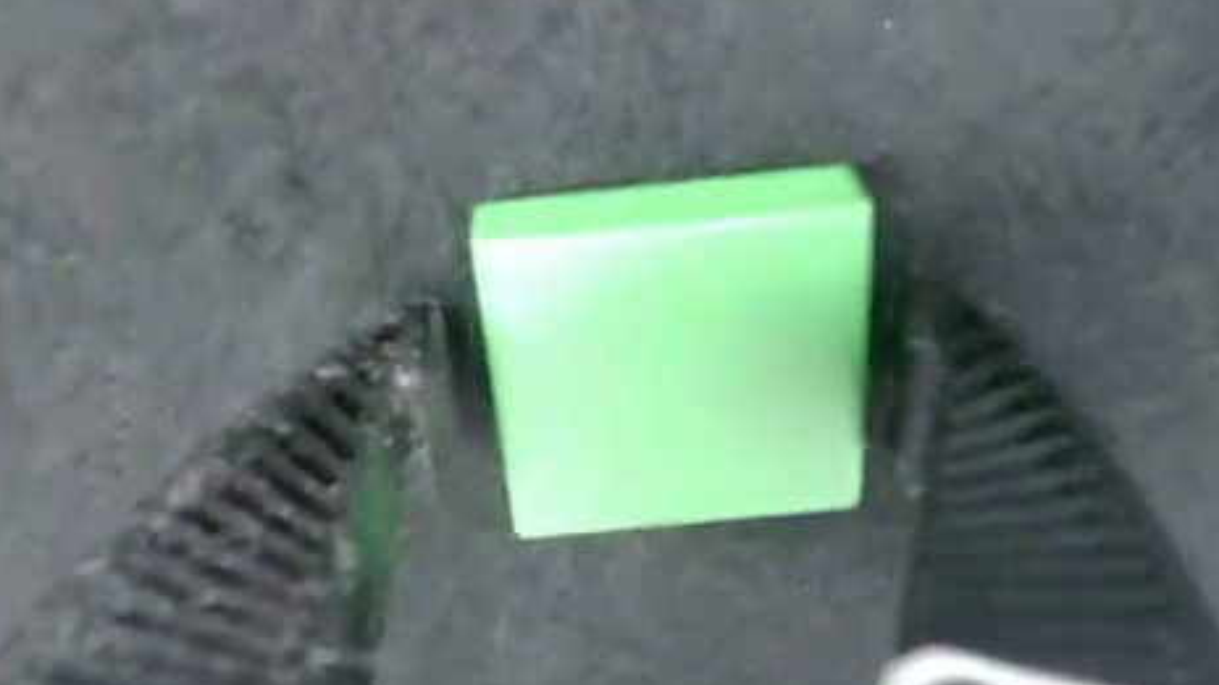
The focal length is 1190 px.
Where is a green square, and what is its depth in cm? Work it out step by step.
Position in the image: (676, 326)
Edge pixels: (490, 374), (866, 334)
Size in pixels = sqrt((866 - 490)^2 + (374 - 334)^2) = 378 px
Physical size: about 3.7 cm
Distance from the camera = focal length * physical size / size in pixels = 1190 * 3.7 / 378 = 11.6 cm
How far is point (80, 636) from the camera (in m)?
0.084
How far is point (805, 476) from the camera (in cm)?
12.2
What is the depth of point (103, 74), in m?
0.111
